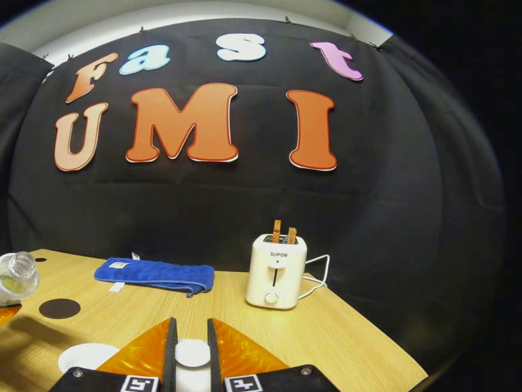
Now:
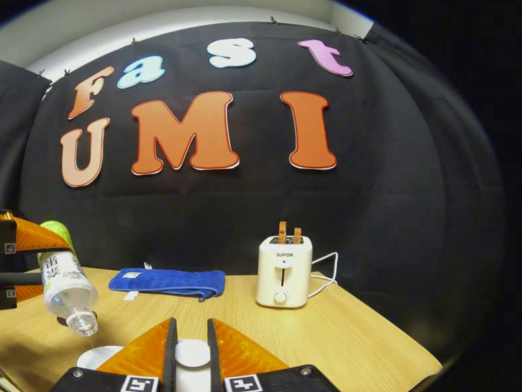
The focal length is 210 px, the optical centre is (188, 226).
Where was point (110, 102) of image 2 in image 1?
[110, 87]
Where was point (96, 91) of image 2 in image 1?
[98, 76]
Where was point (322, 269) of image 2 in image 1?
[312, 271]
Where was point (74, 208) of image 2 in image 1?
[64, 192]
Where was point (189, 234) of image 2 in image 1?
[180, 226]
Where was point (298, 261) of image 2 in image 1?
[292, 262]
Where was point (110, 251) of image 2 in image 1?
[97, 239]
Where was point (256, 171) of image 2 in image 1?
[254, 167]
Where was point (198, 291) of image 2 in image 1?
[187, 285]
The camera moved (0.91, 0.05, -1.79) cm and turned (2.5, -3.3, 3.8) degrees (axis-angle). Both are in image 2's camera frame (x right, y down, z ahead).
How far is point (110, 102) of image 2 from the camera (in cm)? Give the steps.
Match in image 1: (110, 87)
Lens distortion: too large to triangulate
Depth by eye ~ 67.8 cm
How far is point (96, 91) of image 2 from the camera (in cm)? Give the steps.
Match in image 1: (98, 76)
Lens distortion: too large to triangulate
Depth by eye ~ 70.1 cm
